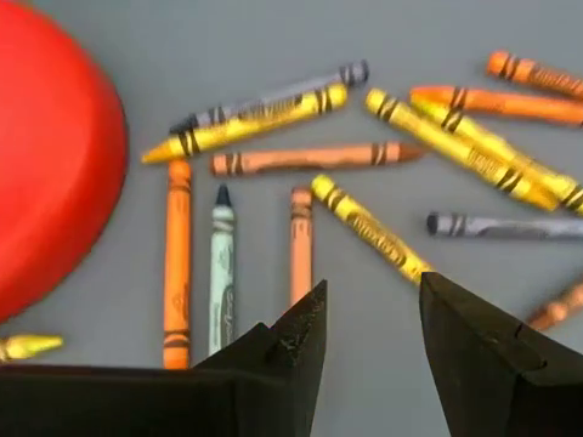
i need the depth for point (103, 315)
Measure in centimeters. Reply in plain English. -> About 15.5 cm from the camera.
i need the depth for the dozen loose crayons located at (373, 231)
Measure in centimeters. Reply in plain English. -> About 15.3 cm from the camera.
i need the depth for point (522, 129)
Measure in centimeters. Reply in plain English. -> About 16.8 cm from the camera.
